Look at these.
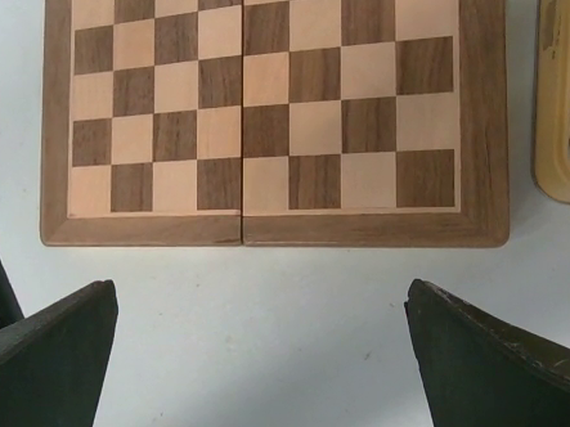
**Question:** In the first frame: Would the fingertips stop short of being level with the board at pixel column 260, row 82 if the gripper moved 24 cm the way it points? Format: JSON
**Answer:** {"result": false}

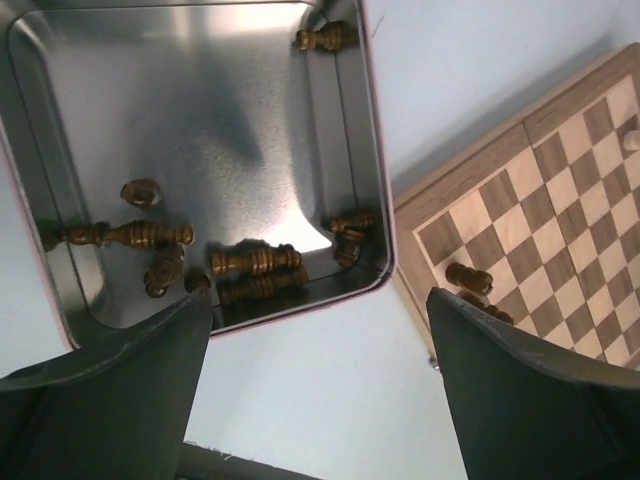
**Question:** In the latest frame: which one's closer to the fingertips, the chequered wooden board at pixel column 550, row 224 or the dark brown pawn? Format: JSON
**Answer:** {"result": "dark brown pawn"}

